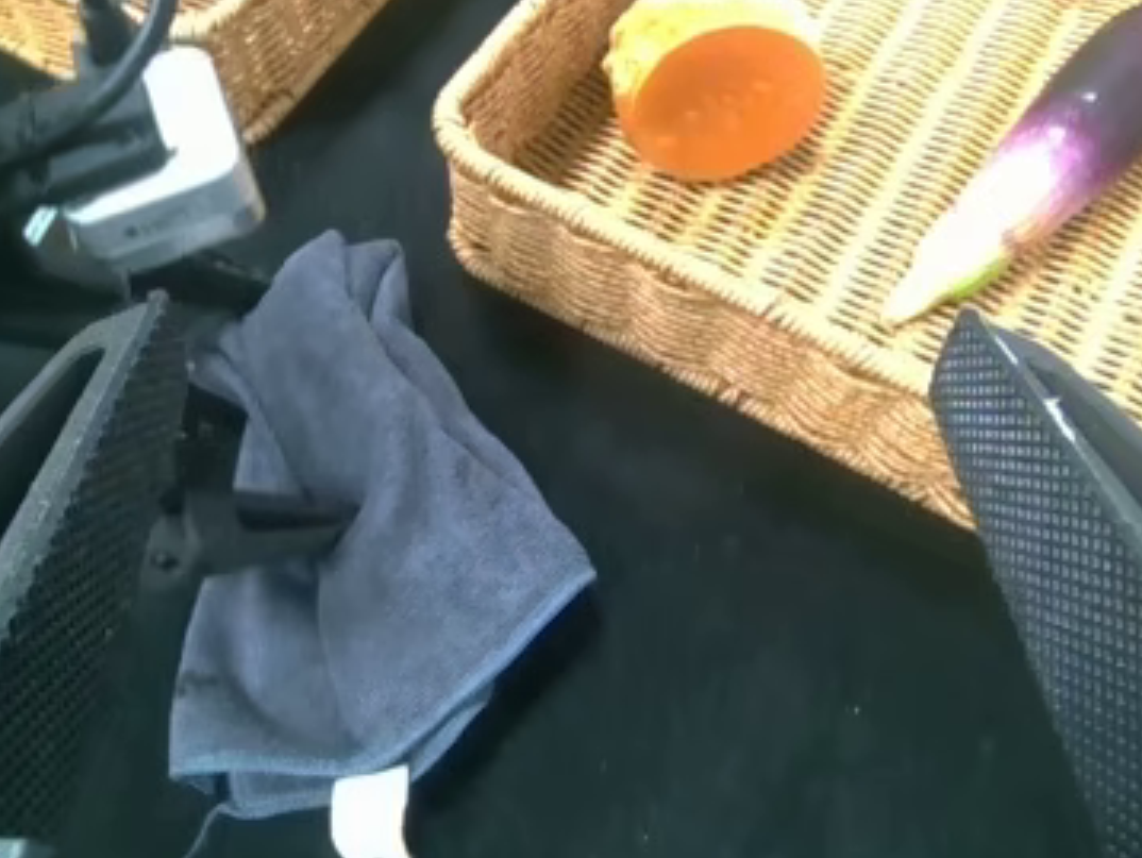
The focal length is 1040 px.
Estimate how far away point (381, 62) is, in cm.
45.9
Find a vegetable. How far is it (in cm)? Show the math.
Pixel: (1130, 87)
Edge pixels: (1011, 131), (1086, 205)
Span in the image = √((1086 - 1011)² + (205 - 131)²) = 105 px
Real span ≈ 3.6 cm
Distance from the camera = focal length · real span / span in the image = 1040 · 3.6 / 105 = 35.7 cm
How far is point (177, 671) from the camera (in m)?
0.334
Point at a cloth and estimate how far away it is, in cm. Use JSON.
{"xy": [349, 645], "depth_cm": 31.4}
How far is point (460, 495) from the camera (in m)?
0.337
